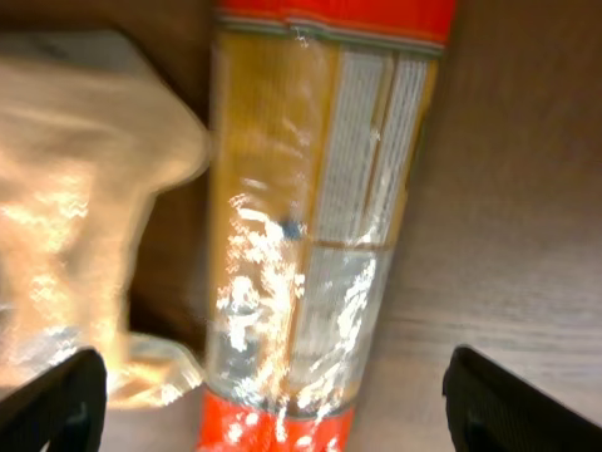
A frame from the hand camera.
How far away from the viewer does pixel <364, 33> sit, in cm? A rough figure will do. Around 15 centimeters.
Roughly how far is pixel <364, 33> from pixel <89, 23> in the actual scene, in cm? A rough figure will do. About 12 centimeters.
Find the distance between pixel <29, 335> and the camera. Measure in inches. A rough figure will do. It's roughly 8 inches from the lens.
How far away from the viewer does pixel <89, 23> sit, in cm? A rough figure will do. 18 centimeters or so.
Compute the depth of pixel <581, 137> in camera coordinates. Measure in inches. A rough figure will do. Looks like 7 inches.
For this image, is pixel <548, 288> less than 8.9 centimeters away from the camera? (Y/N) N.
